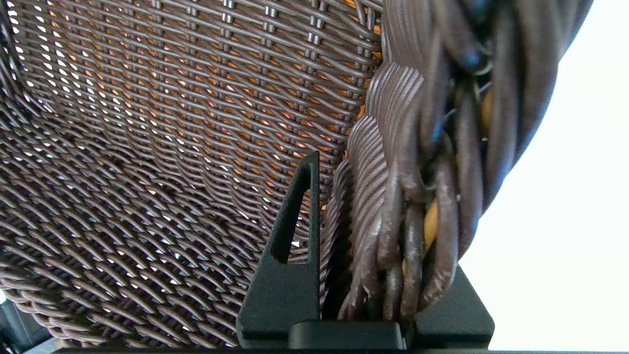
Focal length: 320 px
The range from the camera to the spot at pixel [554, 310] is 31.9 cm.
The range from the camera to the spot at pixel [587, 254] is 28.8 cm.
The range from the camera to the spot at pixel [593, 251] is 28.5 cm.
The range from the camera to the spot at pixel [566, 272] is 30.1 cm.
